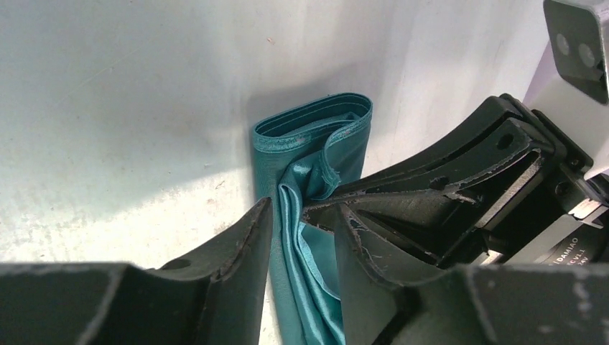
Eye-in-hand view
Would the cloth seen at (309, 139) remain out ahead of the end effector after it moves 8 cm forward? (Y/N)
N
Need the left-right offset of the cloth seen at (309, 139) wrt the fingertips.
right 0.4 cm
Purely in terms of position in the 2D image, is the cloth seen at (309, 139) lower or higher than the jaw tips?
higher
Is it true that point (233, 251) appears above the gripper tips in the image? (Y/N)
N
